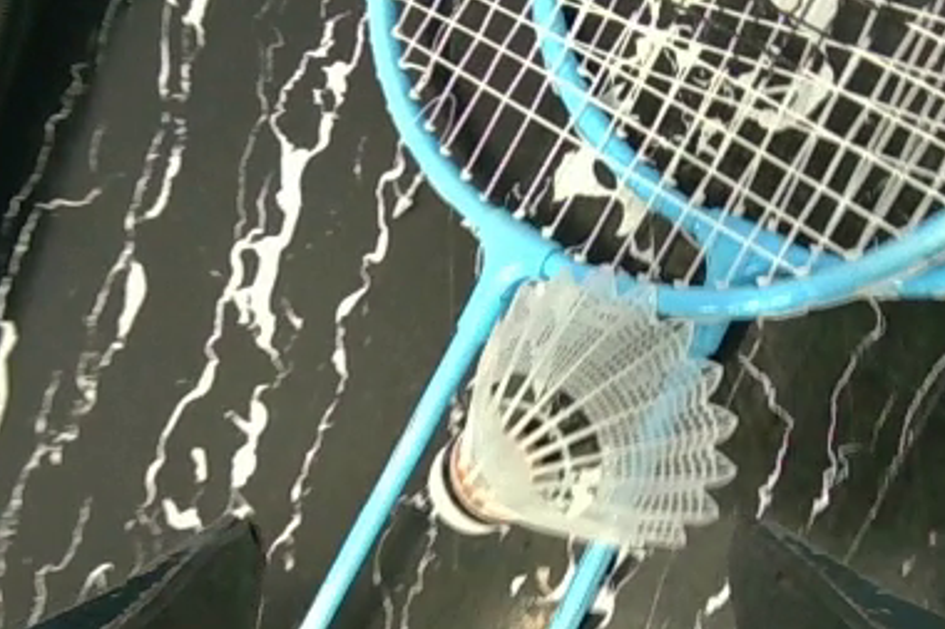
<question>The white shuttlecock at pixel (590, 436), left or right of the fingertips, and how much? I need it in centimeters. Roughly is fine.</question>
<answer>2 centimeters to the right</answer>
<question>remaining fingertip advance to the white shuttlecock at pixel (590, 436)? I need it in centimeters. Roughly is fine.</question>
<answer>5 centimeters</answer>
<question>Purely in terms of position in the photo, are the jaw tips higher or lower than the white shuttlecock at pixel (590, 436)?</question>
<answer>lower</answer>
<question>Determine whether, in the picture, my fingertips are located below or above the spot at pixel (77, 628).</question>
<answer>above</answer>
